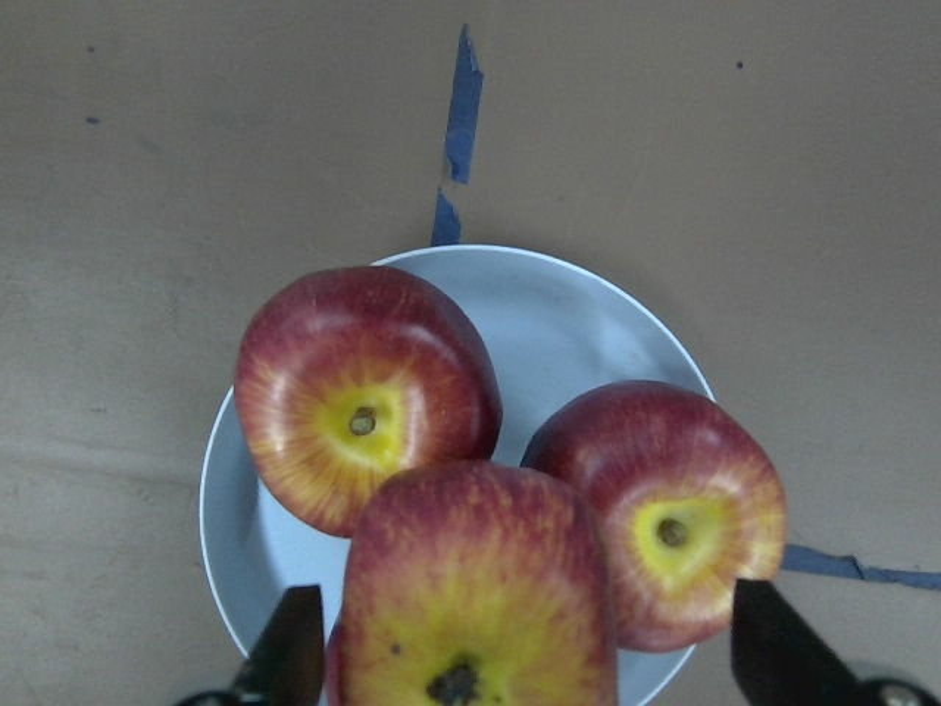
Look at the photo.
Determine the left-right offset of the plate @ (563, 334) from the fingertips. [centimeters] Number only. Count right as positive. 1.9
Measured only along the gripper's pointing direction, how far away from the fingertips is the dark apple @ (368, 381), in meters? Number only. 0.015
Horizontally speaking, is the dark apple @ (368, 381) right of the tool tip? no
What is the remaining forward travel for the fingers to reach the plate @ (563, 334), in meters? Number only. 0.084
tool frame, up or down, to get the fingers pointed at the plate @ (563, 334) up
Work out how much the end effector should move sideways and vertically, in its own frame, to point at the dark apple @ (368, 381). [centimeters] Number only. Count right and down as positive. -3.8, -5.0
